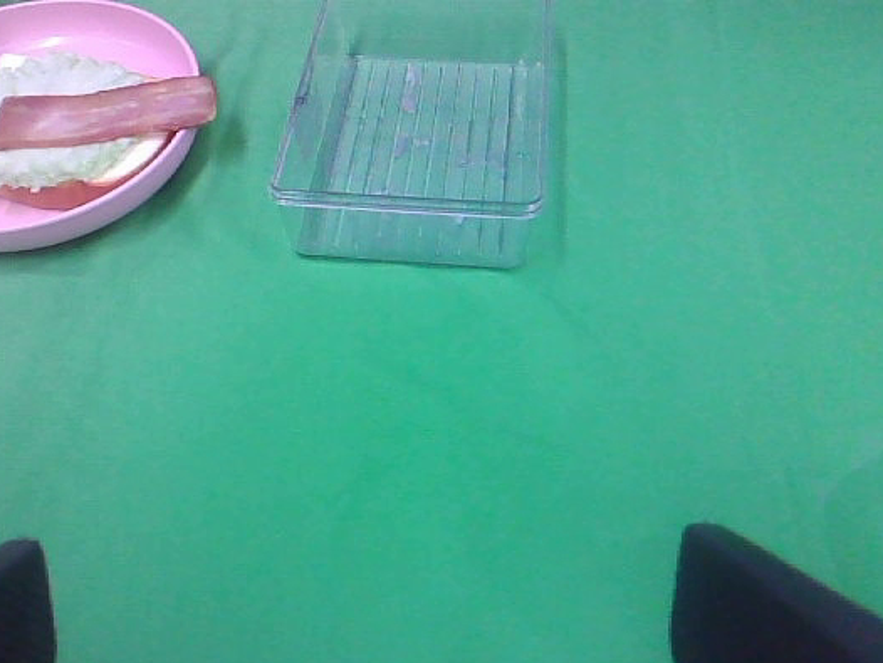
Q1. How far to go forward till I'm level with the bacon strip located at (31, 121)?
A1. Looks like 35.7cm.

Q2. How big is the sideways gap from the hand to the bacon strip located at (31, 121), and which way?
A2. About 16.0cm left, I think.

